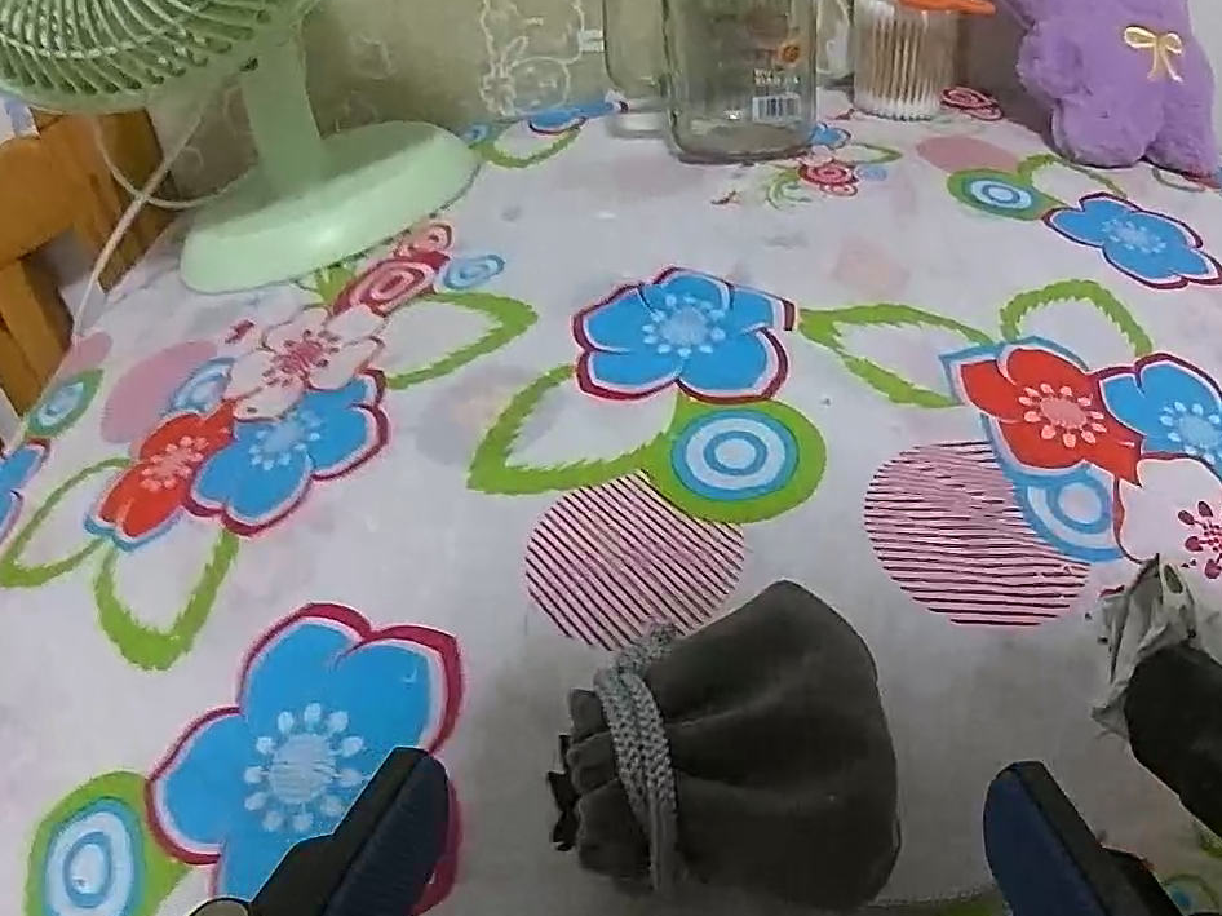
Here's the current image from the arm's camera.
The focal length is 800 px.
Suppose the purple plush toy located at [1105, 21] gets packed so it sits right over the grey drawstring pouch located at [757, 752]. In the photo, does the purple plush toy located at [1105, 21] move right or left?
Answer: Left
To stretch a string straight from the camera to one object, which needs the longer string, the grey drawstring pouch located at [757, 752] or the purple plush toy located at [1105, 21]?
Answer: The purple plush toy
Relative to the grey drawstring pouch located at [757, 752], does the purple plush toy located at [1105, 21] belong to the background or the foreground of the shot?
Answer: The background
